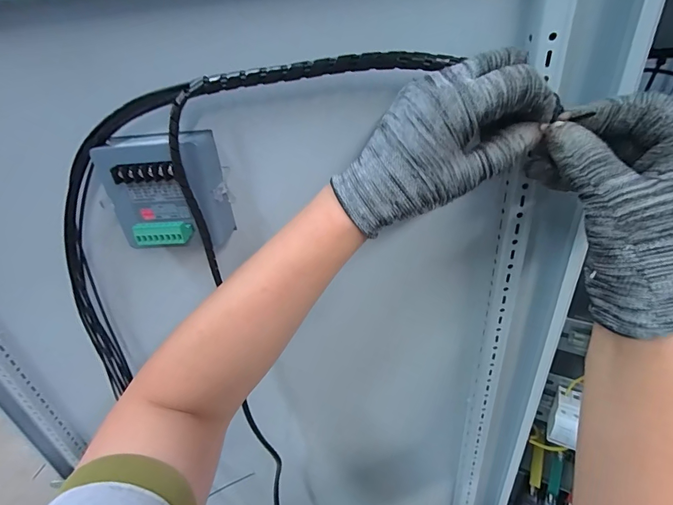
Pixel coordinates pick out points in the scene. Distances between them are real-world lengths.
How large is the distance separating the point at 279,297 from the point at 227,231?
0.108 meters

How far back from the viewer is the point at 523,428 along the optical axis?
421 mm

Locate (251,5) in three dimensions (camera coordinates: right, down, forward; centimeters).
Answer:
(-6.0, -17.4, 25.3)

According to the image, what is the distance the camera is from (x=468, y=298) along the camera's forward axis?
36.2 cm

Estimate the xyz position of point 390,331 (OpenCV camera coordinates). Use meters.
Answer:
(0.060, 0.089, 0.401)

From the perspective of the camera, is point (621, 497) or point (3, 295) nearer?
point (621, 497)

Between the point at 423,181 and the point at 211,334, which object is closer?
the point at 423,181

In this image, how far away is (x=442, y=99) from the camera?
20.0 cm

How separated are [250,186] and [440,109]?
0.183m

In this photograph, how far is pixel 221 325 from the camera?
0.258m

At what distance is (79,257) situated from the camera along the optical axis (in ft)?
1.146

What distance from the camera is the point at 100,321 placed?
39.9 cm

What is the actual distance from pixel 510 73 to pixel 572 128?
0.052 m

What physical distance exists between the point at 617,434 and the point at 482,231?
0.556ft

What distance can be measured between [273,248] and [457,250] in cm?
17.3

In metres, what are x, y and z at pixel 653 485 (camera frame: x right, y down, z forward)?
(0.187, 0.137, 0.210)

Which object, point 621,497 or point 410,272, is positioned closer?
point 621,497

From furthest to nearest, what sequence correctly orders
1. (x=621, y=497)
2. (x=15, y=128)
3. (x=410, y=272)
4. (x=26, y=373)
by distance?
(x=26, y=373) > (x=15, y=128) > (x=410, y=272) > (x=621, y=497)

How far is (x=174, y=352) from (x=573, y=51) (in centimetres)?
36.3

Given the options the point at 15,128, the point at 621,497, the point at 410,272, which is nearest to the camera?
the point at 621,497

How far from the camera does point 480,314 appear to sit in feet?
1.203

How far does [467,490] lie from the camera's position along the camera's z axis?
1.656ft

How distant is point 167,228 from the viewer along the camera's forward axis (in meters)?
0.287
